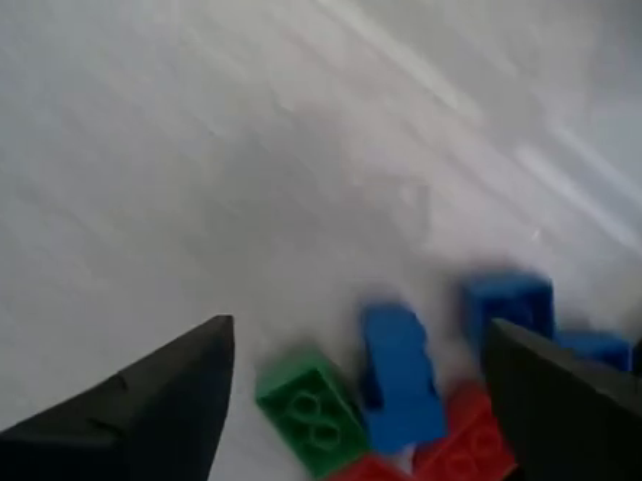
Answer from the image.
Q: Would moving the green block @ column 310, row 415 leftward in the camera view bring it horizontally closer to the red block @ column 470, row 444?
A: no
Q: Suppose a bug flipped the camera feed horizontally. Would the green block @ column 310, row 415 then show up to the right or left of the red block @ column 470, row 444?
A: right
